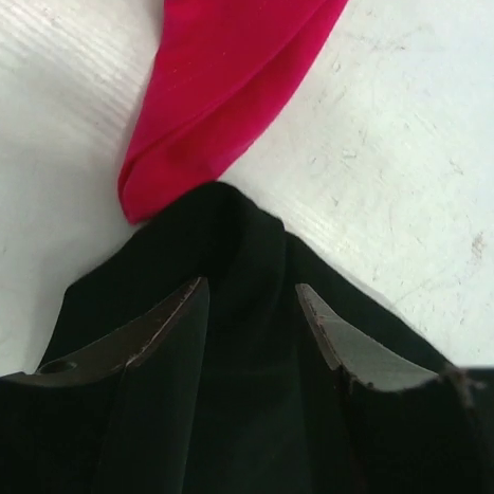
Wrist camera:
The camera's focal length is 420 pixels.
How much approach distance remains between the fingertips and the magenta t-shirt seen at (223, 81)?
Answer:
roughly 0.048 metres
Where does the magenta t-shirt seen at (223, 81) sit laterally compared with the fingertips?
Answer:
left 0.009 metres
